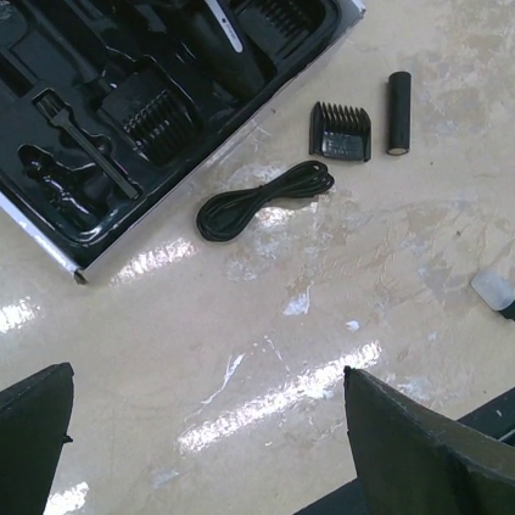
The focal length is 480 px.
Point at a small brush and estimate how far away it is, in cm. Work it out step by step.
Position in the image: (50, 105)
Edges: (41, 94), (121, 190)
Apparent size = √((121 − 41)² + (190 − 94)²) = 125 px
True size ≈ 7.7 cm
Distance from the camera = focal length × true size ÷ apparent size = 480 × 7.7 ÷ 125 = 29.6 cm
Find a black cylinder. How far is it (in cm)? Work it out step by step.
Position in the image: (399, 83)
Edges: (398, 155), (400, 72)
Apparent size = √((400 − 398)² + (155 − 72)²) = 83 px
True size ≈ 6.9 cm
Distance from the camera = focal length × true size ÷ apparent size = 480 × 6.9 ÷ 83 = 39.9 cm
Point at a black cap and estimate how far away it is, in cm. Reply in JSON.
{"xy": [513, 312], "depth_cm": 39.0}
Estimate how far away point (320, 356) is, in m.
0.37
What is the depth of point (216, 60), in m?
0.31
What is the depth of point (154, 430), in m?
0.34
